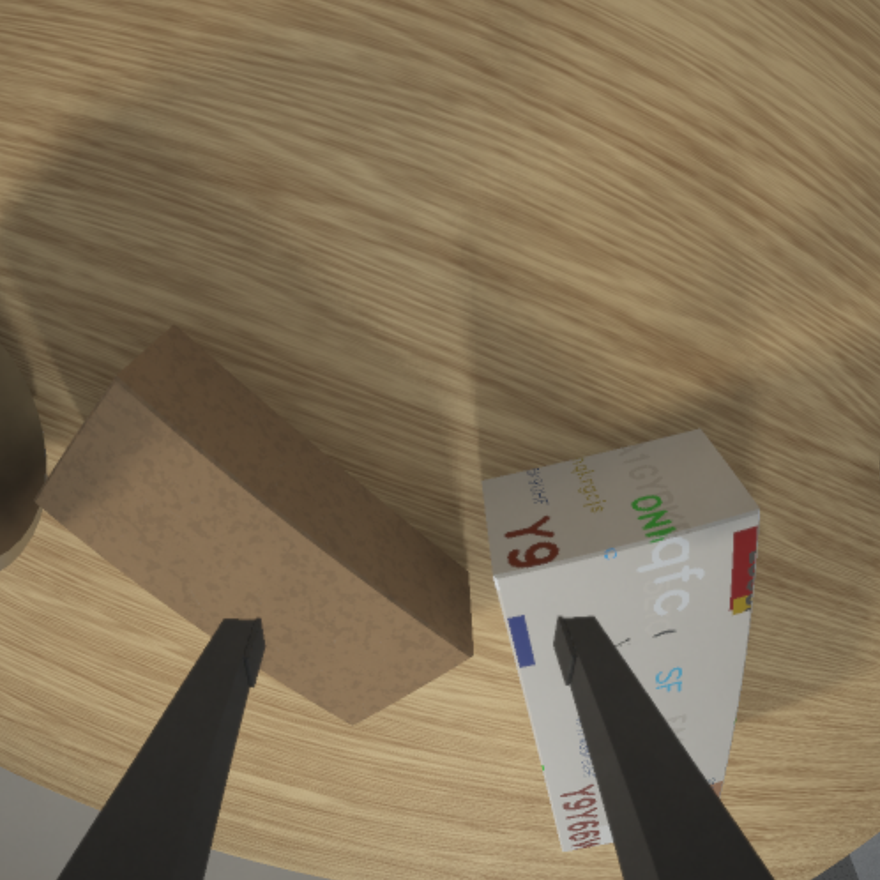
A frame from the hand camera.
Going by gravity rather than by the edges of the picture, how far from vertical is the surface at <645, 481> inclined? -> 0°.
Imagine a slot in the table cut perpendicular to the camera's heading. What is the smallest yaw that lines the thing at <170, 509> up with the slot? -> 46°.
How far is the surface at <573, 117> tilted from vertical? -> 90°.
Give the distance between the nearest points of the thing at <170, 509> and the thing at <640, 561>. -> 12 mm.
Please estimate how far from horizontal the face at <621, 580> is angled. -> 0°.
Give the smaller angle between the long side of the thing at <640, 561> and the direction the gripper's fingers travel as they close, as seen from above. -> 74°.
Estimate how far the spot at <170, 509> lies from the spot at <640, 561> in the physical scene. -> 117 mm.
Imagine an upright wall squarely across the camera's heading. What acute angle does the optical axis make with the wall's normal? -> 61°.
